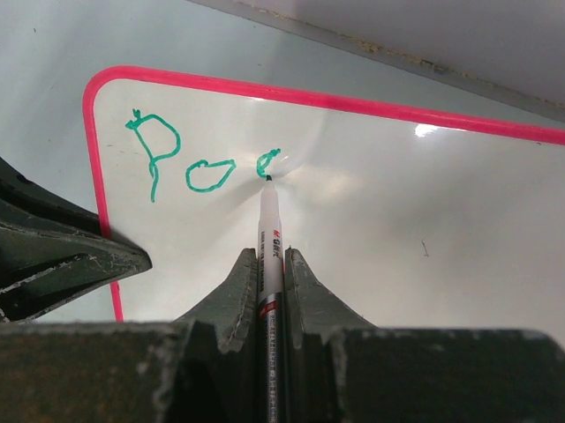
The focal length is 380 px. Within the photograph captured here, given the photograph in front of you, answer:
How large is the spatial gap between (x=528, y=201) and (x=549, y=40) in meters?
0.29

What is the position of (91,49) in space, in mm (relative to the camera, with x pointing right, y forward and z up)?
(-240, 469, 203)

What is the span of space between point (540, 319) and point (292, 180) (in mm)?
155

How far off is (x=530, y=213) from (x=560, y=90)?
333 millimetres

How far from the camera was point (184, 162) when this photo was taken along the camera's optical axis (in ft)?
0.65

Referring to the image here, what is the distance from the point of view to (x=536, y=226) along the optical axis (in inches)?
7.26

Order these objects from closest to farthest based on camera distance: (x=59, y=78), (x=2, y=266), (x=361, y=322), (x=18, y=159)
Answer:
(x=361, y=322) → (x=2, y=266) → (x=18, y=159) → (x=59, y=78)

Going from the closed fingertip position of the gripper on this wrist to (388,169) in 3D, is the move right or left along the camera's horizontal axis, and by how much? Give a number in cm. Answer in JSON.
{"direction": "right", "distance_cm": 5.5}

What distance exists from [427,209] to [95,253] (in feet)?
0.60

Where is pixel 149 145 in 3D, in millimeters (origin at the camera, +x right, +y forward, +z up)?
(-69, 196, 34)

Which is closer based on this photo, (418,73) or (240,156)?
(240,156)

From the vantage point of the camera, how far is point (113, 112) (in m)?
0.19

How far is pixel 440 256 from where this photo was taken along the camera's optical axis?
0.20 m

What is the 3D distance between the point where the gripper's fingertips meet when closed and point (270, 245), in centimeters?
1.4

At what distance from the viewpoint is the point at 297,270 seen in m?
0.11

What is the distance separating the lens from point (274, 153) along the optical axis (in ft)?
0.62

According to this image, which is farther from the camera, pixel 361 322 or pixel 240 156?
pixel 240 156

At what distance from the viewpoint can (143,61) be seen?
0.46 metres

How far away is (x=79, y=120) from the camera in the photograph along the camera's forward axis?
1.447 ft

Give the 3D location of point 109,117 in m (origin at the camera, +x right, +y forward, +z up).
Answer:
(-0.088, 0.191, 0.048)

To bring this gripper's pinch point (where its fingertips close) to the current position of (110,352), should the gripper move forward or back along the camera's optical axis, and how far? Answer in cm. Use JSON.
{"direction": "back", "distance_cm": 11.6}

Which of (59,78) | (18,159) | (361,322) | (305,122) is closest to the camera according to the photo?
(361,322)

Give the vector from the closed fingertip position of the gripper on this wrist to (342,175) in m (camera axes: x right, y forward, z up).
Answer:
(0.033, 0.039, 0.035)

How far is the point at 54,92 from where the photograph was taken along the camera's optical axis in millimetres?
452

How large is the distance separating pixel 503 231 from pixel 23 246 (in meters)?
0.25

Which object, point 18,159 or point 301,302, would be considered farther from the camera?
point 18,159

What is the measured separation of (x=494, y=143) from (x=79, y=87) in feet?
1.51
